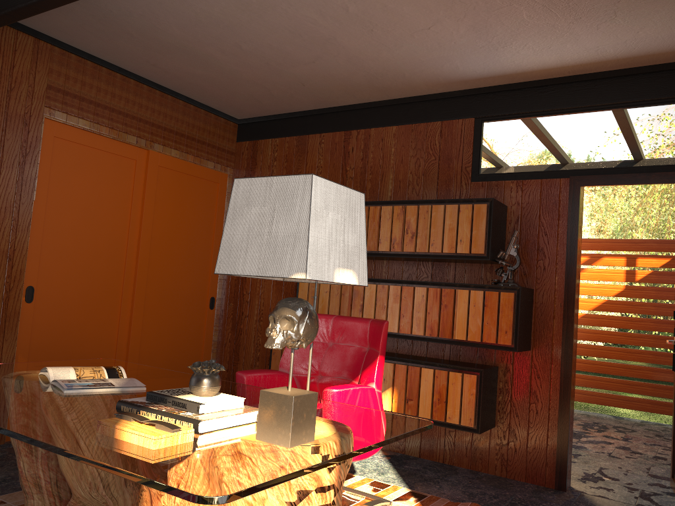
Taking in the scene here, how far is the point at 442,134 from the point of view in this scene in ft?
13.7

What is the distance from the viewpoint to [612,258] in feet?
21.3

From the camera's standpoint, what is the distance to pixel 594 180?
3.60 meters

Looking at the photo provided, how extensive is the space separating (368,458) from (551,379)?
1.30 meters

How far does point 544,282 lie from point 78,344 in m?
3.16

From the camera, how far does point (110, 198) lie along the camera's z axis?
4240 millimetres

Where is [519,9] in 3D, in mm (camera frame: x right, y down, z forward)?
(924, -1234, 2963)

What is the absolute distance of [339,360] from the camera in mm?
3196

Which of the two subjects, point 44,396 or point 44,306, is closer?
point 44,396

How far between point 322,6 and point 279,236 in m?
2.01

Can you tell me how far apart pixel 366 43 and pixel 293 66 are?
0.64 meters

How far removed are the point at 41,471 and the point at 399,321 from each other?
2309mm

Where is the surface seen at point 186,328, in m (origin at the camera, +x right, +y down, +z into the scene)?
(-1.25, 0.63, 4.85)

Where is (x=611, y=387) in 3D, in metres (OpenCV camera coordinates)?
(2.98, 1.46, 6.35)

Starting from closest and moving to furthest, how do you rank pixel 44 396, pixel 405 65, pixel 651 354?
pixel 44 396 < pixel 405 65 < pixel 651 354

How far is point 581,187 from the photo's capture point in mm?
3700

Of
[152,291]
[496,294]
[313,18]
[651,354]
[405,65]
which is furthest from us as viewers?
[651,354]

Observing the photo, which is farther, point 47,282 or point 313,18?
point 47,282

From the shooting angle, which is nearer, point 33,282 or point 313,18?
point 313,18

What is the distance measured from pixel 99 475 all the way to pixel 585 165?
318cm

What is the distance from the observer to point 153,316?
4.56 meters

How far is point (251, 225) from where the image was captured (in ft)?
5.21

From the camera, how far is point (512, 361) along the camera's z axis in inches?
148
